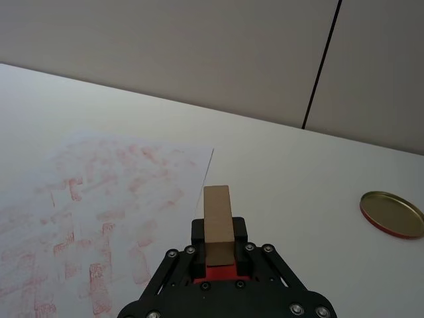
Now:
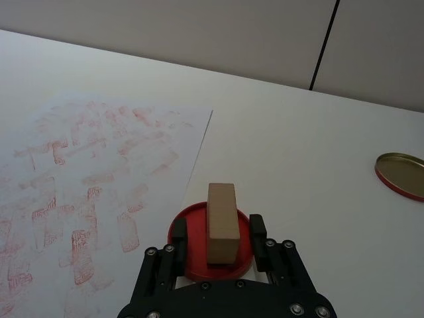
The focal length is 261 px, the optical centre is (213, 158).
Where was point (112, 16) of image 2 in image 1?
[122, 59]
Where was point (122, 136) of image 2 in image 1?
[132, 174]
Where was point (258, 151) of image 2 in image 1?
[254, 189]
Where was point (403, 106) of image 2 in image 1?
[387, 144]
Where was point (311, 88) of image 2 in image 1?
[303, 127]
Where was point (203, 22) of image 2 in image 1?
[205, 67]
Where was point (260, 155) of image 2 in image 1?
[257, 192]
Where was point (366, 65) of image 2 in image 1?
[352, 108]
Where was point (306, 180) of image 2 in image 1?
[298, 217]
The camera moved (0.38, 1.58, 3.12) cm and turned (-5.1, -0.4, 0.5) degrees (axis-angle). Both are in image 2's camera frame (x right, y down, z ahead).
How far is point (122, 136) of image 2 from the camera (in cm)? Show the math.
In image 1: (132, 174)
Lens distortion: small
Corrected for the turn = (132, 174) rotated by (5.1, 0.4, -0.5) degrees = (134, 151)
Parallax in y = 151 - 136 = 15 px
Pixels from centre = 151 - 158 = -7 px
Depth = (focal length * move down - pixels from centre * move ahead) / parallax = (261 * 1.58 - (-7) * 3.12) / 15 = (412.38 - (-21.84)) / 15 = 434.22 / 15 = 28.9 cm
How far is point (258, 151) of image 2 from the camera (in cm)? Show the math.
In image 1: (254, 189)
Lens distortion: small
Corrected for the turn = (254, 189) rotated by (5.1, 0.4, -0.5) degrees = (256, 165)
Parallax in y = 165 - 151 = 14 px
Pixels from centre = 165 - 158 = 7 px
Depth = (focal length * move down - pixels from centre * move ahead) / parallax = (261 * 1.58 - 7 * 3.12) / 14 = (412.38 - 21.84) / 14 = 390.54 / 14 = 27.9 cm
